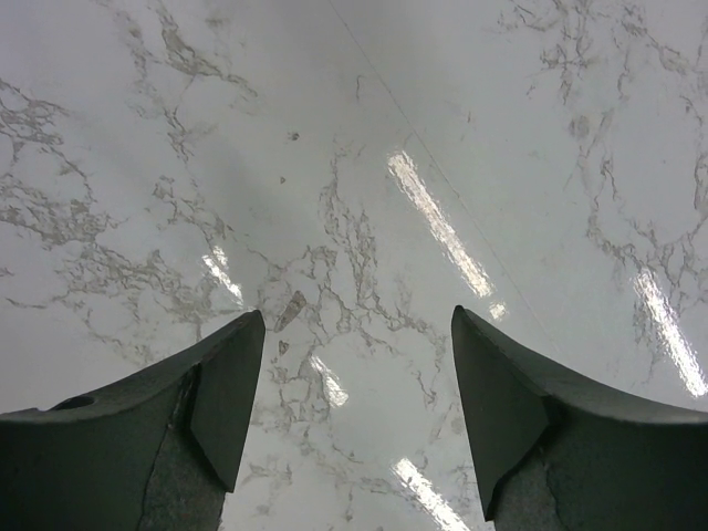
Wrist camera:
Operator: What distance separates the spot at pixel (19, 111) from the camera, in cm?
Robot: 19.4
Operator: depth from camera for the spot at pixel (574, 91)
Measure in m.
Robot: 0.240
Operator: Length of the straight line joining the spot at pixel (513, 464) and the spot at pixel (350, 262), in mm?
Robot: 159
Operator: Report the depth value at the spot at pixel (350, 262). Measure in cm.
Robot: 24.0
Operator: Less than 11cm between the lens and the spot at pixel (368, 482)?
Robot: nope
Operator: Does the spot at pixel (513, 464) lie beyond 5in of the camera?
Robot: nope
